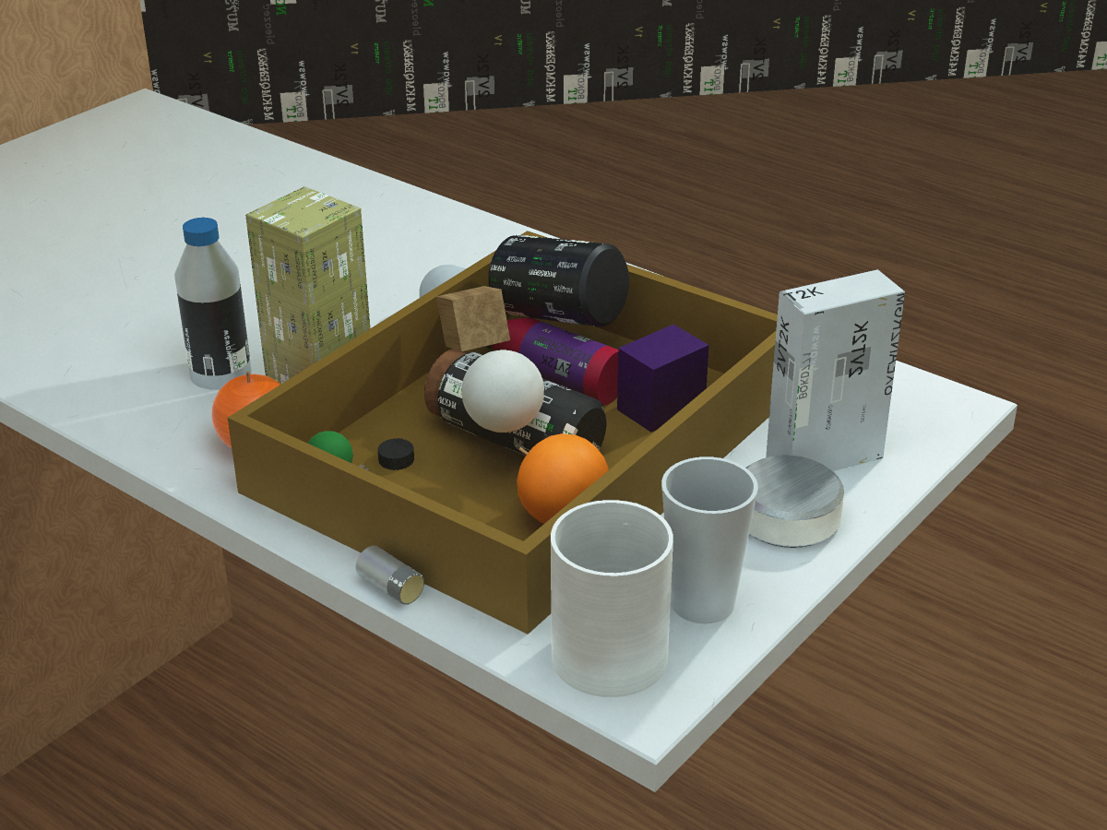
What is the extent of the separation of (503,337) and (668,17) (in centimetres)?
294.0

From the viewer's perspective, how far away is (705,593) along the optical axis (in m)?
1.184

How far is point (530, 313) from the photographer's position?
1.464 m

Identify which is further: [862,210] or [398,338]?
[862,210]

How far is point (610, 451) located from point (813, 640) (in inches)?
48.19

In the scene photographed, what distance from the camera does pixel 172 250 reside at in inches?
66.92

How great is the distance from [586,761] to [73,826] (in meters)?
0.709

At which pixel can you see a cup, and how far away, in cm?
(708, 534), 114.7 cm

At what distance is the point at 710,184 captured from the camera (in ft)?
12.647

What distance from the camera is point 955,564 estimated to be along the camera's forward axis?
2665mm

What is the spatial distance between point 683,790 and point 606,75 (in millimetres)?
2431

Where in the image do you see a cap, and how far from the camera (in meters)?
[396, 454], 1.363 meters

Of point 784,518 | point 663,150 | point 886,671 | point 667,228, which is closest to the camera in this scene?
point 784,518

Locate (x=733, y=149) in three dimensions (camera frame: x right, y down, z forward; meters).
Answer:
(0.446, -0.656, 4.019)

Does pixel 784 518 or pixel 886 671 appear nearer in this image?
pixel 784 518

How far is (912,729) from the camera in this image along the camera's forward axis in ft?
7.714

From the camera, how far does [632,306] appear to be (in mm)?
1518

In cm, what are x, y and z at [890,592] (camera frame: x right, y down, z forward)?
(54.1, 28.5, 260.7)

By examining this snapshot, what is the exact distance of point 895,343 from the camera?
131.4 cm
